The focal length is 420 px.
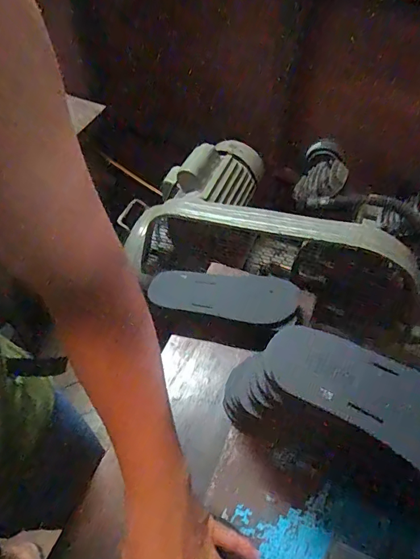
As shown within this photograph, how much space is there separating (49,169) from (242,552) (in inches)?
16.75

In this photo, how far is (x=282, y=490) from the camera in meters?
0.500

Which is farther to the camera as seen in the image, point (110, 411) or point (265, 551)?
point (265, 551)

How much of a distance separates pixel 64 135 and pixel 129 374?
0.737 feet

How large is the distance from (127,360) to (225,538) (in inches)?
8.84

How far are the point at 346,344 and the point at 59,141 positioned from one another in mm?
352

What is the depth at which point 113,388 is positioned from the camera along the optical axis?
415mm

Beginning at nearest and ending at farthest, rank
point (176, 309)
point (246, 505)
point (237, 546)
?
point (237, 546)
point (246, 505)
point (176, 309)

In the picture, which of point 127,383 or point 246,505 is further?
point 246,505

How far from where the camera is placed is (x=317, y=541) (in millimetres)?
463

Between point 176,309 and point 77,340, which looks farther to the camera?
point 176,309

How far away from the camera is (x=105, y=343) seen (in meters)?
0.402

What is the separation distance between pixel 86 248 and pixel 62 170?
7.0cm

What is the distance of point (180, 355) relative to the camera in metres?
0.817

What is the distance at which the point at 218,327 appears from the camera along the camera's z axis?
32.05 inches

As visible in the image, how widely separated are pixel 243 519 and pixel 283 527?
0.155ft

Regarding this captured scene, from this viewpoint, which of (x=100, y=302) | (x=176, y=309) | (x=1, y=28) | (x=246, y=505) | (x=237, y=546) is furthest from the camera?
(x=176, y=309)

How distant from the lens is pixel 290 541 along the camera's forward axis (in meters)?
0.468

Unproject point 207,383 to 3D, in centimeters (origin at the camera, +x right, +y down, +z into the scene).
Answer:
(-0.5, 19.7, 78.9)

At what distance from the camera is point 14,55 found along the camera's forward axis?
261 millimetres

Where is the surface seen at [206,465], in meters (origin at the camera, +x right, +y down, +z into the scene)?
(-0.007, 0.326, 0.728)

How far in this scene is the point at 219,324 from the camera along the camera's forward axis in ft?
2.668

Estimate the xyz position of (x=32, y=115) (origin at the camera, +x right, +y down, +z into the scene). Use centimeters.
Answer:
(-11.7, -10.8, 28.9)
